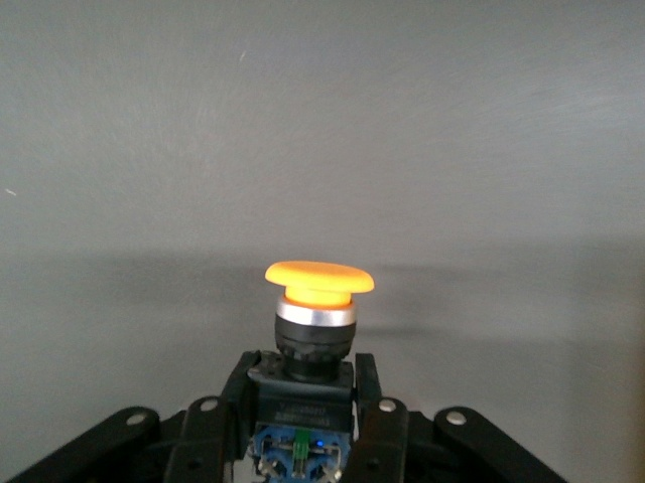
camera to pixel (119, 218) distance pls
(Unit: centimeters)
I'd estimate 23.1 cm.
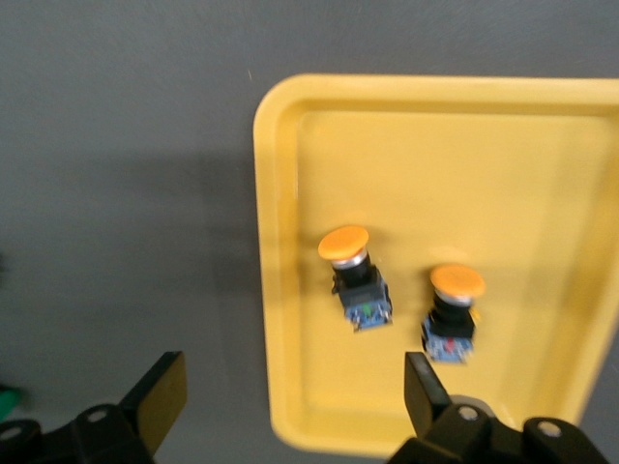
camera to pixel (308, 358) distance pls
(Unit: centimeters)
I'd estimate 35.4 cm.
